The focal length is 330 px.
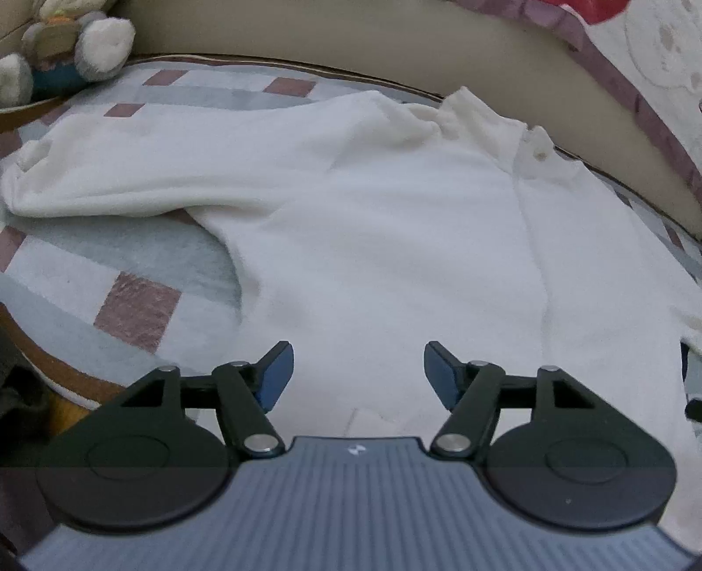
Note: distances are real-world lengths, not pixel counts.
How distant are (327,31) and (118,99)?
1.205 feet

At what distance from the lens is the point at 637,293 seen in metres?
0.310

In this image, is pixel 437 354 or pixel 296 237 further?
pixel 296 237

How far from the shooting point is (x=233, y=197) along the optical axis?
10.63 inches

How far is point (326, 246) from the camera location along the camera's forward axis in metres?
0.265

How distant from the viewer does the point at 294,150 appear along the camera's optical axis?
0.320m

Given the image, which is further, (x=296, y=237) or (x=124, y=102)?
(x=124, y=102)

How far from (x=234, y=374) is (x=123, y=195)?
0.874 ft

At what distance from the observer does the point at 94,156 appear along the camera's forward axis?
0.927 feet

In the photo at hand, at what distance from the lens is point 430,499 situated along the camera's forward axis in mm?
46

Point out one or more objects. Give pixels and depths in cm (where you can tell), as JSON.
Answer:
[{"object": "plush toy", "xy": [79, 48]}, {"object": "checked blanket", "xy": [131, 302], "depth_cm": 21.1}, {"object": "beige backrest", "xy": [351, 39], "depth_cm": 45.3}, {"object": "white zip-up fleece jacket", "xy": [373, 229], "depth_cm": 28.3}]

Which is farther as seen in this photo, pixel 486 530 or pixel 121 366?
pixel 121 366

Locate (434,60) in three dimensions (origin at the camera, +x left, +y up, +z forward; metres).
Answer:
(-0.130, 0.355, 0.448)

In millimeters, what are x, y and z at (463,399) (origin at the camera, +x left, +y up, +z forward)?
(-28, -32, 78)

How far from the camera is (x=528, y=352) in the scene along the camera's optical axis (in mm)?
249

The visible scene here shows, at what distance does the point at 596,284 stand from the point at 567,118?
0.333m

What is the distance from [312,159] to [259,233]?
104 millimetres

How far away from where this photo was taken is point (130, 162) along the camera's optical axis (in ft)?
0.933
